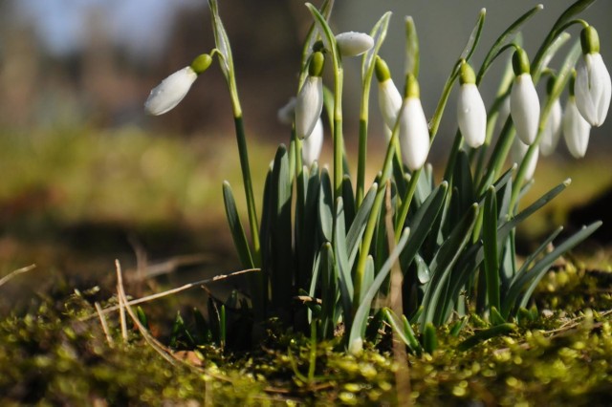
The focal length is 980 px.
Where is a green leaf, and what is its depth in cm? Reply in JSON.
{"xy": [281, 232], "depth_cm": 30.0}
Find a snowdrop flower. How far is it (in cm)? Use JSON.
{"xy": [524, 99], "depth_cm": 26.4}
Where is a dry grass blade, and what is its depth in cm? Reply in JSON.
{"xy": [176, 289], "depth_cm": 28.4}
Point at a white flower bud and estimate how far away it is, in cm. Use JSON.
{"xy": [414, 135], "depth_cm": 25.3}
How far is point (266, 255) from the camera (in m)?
0.303
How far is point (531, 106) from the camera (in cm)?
26.3
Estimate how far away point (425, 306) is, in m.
0.290
